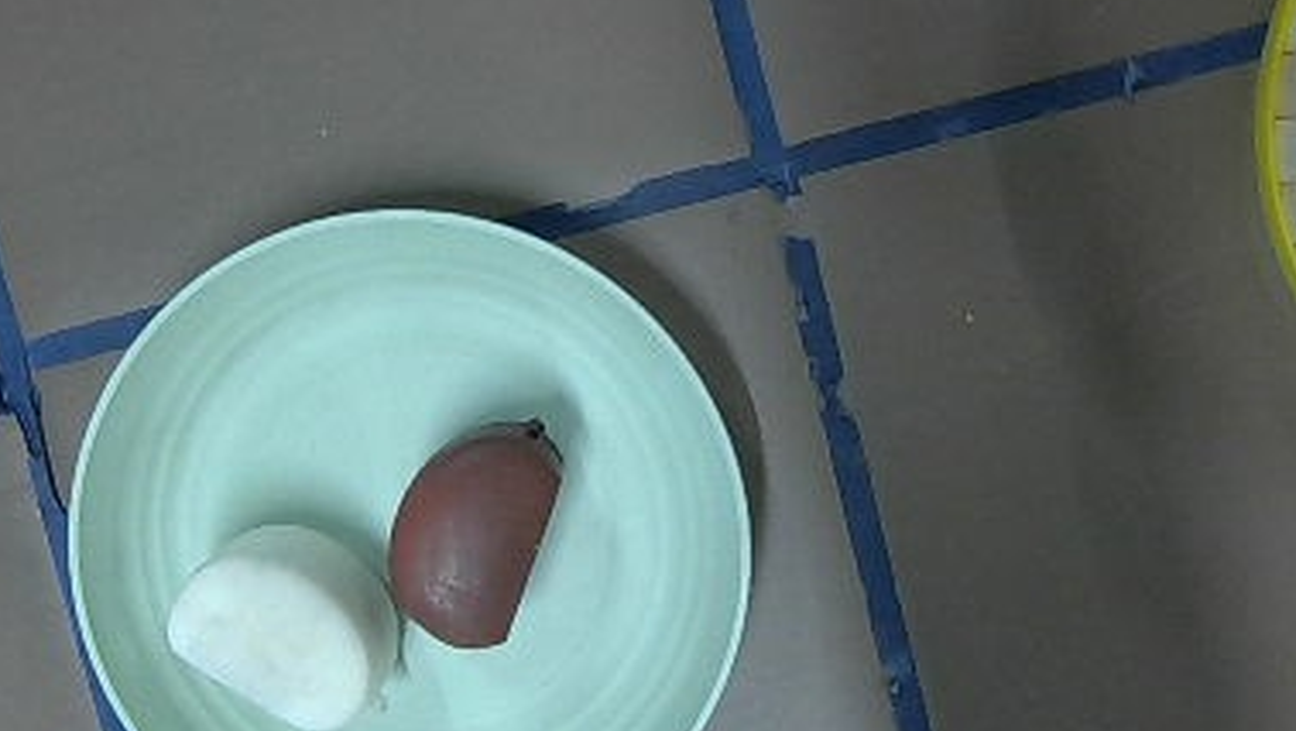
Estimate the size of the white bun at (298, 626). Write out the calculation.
Actual size ≈ 6.0 cm
Endpoints: (203, 568), (381, 678)
Size in the image = √((381 - 203)² + (678 - 568)²) = 209 px
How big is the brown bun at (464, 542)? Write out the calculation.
Actual size ≈ 6.4 cm
Endpoints: (429, 634), (511, 423)
Size in the image = √((511 - 429)² + (634 - 423)²) = 226 px
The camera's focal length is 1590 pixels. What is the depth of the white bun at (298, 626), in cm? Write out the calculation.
Distance from the camera = focal length · actual size / size in the image = 1590 · 6.0 / 209 = 45.6 cm
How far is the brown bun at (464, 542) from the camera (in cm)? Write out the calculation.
Distance from the camera = focal length · actual size / size in the image = 1590 · 6.4 / 226 = 45.0 cm
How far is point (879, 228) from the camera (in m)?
0.48
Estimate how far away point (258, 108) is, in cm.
48.4
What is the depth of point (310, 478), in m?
0.49
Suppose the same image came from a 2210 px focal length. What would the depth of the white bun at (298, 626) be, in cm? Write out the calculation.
Distance from the camera = focal length · actual size / size in the image = 2210 · 6.0 / 209 = 63.4 cm
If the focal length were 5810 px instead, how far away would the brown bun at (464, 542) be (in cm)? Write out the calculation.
Distance from the camera = focal length · actual size / size in the image = 5810 · 6.4 / 226 = 164.5 cm
